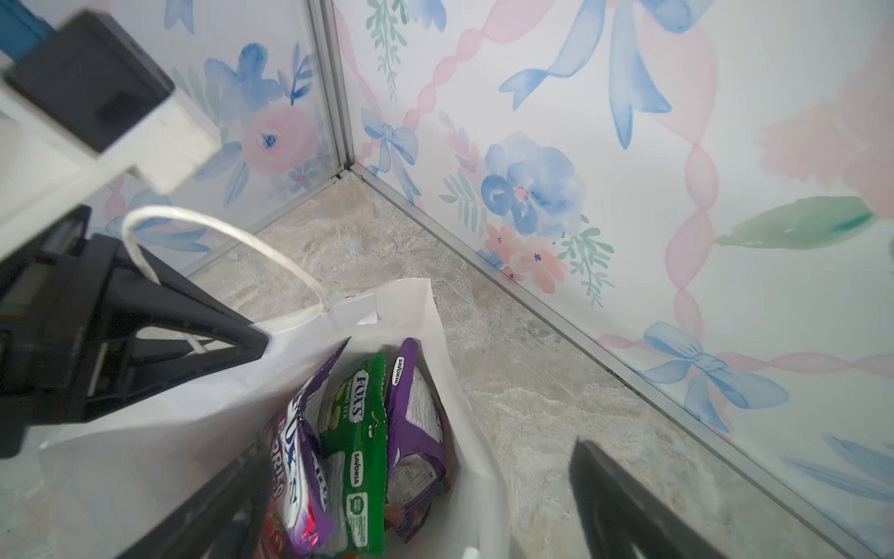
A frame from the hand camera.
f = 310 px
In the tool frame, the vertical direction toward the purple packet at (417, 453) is down.
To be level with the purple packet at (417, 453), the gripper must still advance 4.4 in.
